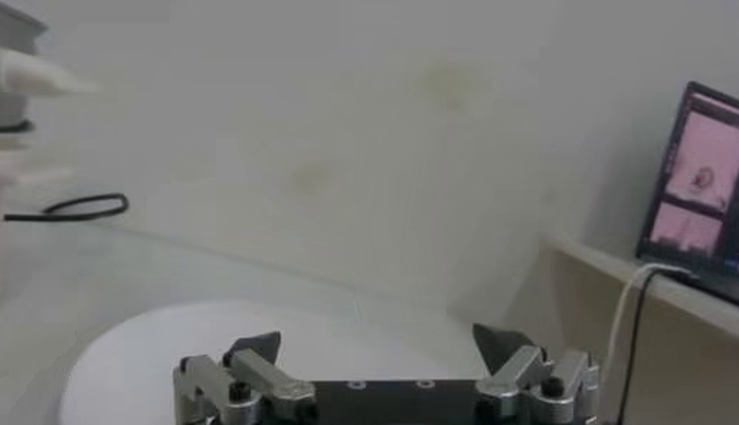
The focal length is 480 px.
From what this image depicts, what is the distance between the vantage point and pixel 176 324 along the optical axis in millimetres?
381

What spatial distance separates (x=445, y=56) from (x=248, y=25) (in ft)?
0.902

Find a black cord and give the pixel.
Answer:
(74,208)

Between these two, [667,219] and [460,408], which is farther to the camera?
[667,219]

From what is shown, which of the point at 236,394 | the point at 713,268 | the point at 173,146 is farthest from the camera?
the point at 713,268

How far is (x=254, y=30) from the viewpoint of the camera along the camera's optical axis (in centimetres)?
63.3

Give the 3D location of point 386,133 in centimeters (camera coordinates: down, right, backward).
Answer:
(-11.3, 2.4, -68.5)

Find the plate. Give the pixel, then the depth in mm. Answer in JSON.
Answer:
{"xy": [154, 363], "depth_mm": 332}

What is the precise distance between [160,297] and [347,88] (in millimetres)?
370

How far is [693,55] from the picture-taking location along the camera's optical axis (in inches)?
29.45

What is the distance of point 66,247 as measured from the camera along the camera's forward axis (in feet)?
1.724

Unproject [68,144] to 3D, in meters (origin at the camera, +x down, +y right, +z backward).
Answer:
(-0.089, -0.396, -0.613)

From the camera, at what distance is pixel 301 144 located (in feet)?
2.186

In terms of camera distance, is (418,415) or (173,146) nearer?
(418,415)

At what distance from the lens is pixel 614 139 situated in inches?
29.44

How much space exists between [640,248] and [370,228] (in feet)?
1.256

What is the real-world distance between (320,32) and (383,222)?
27.9 centimetres

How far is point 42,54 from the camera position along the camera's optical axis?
59.7cm

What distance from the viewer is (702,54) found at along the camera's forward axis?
2.464 ft
